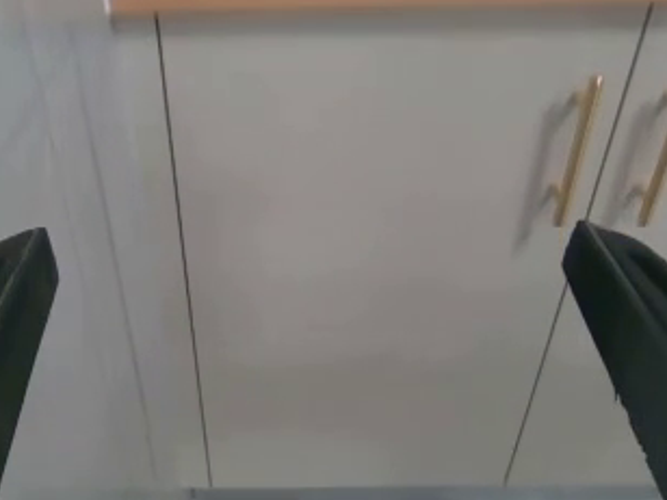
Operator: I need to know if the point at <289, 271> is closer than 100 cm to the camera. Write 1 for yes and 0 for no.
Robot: 1
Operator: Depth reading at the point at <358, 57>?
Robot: 57.7 cm
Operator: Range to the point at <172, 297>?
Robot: 70.6 cm
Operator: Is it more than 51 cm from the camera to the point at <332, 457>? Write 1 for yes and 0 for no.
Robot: 1
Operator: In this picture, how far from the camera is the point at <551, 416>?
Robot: 88.5 cm
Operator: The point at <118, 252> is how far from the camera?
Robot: 54.1 cm
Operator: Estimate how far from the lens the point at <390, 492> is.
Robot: 104.3 cm
